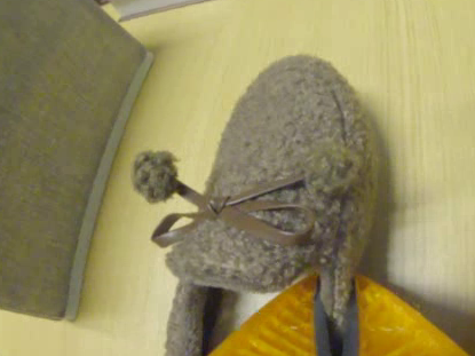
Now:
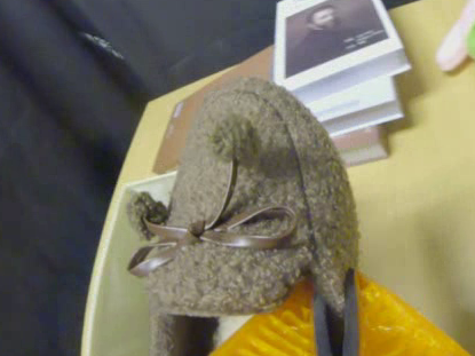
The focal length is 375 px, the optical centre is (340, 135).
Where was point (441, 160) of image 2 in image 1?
[286, 6]
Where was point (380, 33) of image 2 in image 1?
out of view
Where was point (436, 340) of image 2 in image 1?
on the gripper
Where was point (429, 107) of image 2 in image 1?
out of view
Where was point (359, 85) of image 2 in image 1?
out of view
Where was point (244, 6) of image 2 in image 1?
out of view
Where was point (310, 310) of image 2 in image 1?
on the gripper
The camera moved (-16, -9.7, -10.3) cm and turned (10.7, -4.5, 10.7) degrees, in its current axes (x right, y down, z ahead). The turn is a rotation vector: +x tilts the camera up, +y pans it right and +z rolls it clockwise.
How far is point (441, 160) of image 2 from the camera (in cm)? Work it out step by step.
In image 1: (286, 6)
Lens distortion: too large to triangulate
Depth ≈ 43.8 cm
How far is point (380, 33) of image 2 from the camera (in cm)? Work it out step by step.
In image 1: out of view, so can't triangulate
Depth ≈ 44.9 cm
